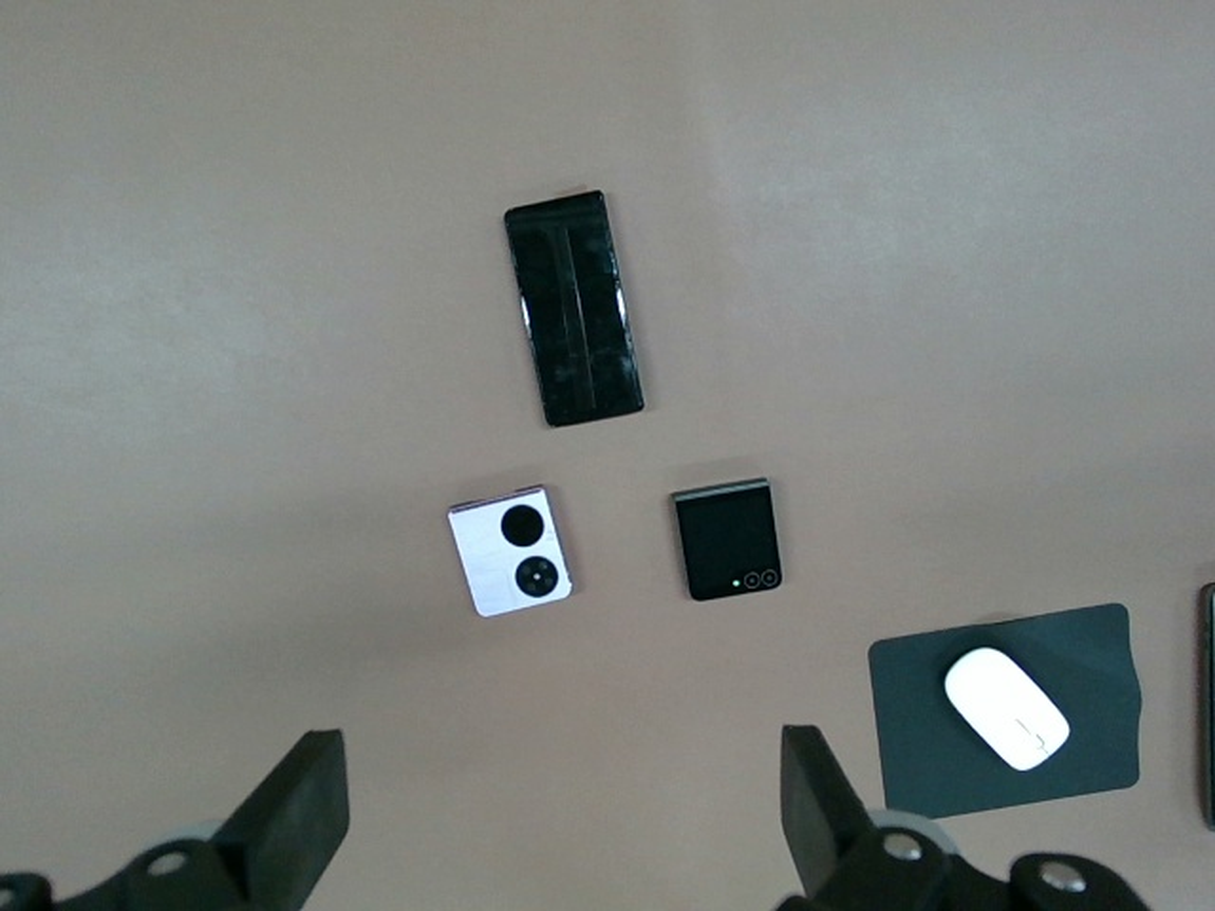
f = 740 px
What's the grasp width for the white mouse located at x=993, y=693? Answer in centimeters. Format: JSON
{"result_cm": 5.7}
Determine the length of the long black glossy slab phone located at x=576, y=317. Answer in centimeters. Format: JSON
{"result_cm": 15.7}
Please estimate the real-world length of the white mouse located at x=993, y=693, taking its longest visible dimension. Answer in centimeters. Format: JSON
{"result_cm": 10.6}
